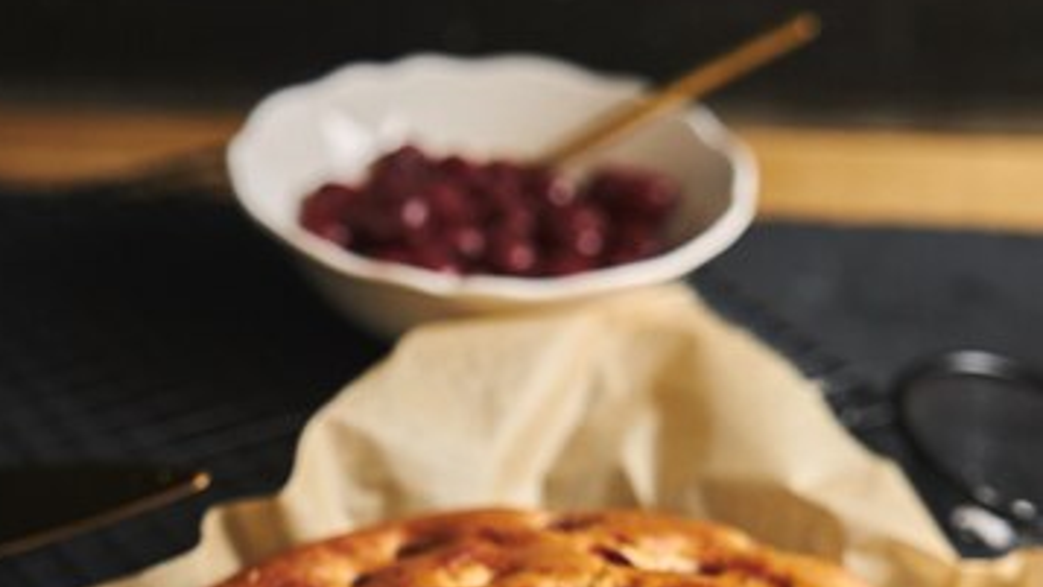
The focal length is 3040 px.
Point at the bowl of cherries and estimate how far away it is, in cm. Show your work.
Location: (480, 185)
Edge pixels: (229, 173), (755, 197)
Span in pixels = sqrt((755 - 229)^2 + (197 - 173)^2) = 527 px
Real span ≈ 15.9 cm
Depth = focal length * real span / span in pixels = 3040 * 15.9 / 527 = 91.7 cm
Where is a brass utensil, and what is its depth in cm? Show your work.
Location: (688, 89)
Edge pixels: (544, 159), (819, 21)
Span in pixels = sqrt((819 - 544)^2 + (159 - 21)^2) = 308 px
Real span ≈ 9.2 cm
Depth = focal length * real span / span in pixels = 3040 * 9.2 / 308 = 90.8 cm
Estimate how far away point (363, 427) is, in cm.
82.7
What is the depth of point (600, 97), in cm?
95.8
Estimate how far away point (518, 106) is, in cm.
96.1
